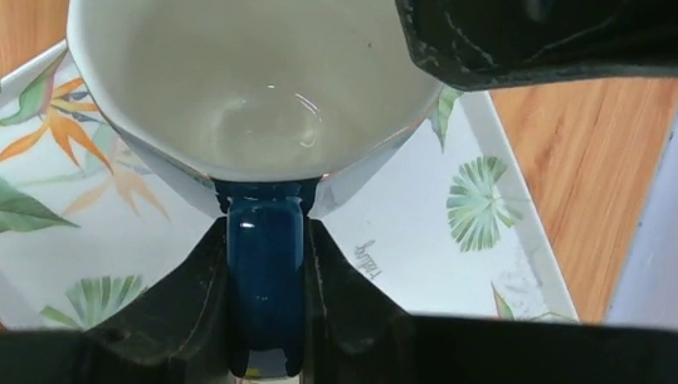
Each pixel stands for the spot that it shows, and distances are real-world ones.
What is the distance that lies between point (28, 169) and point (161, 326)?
22.8cm

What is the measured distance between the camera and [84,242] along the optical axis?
0.272 metres

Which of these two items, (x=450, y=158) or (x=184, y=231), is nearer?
(x=184, y=231)

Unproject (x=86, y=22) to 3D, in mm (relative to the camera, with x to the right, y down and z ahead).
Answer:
(-51, -34, 100)

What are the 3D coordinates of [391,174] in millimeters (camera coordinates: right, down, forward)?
(33, -12, 359)

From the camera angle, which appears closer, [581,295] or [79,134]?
[79,134]

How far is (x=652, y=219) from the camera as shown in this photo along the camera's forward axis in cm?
53.0

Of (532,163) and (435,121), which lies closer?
(435,121)

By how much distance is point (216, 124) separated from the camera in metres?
0.161

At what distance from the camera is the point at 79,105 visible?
0.256 metres

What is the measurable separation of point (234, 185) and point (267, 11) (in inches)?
2.57

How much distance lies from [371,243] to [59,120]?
207 millimetres

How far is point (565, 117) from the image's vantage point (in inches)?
17.23

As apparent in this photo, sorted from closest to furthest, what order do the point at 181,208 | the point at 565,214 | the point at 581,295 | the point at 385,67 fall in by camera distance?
1. the point at 385,67
2. the point at 181,208
3. the point at 565,214
4. the point at 581,295

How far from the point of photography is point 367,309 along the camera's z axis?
8.1 cm

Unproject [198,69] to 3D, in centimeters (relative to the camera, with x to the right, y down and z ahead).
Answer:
(-4.1, -3.5, 15.1)

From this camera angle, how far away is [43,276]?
0.265 meters

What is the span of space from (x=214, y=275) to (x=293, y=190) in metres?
0.024

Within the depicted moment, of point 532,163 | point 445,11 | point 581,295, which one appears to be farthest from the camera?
point 581,295

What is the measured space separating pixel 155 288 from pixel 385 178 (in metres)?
0.277

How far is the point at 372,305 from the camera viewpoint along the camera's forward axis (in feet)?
0.275

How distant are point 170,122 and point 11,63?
0.152 m

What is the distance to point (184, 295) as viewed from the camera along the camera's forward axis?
0.087 meters
